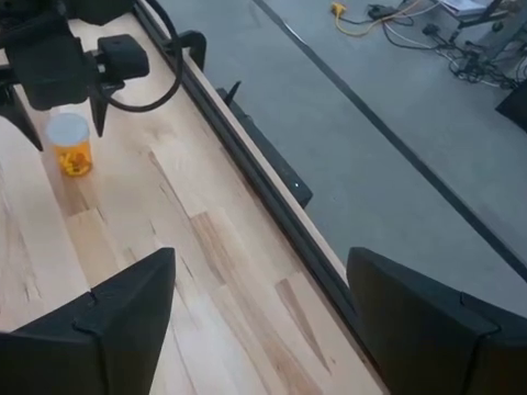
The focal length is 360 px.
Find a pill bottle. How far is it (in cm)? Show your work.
Location: (67, 132)
Edges: (60, 114), (85, 173)
Span in the image = √((85 − 60)² + (173 − 114)²) = 64 px
True span ≈ 7.3 cm
Distance from the camera = focal length × true span ÷ span in the image = 360 × 7.3 ÷ 64 = 41.1 cm
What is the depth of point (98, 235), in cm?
39.7
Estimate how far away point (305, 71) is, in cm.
214.7
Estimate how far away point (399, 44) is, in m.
2.528
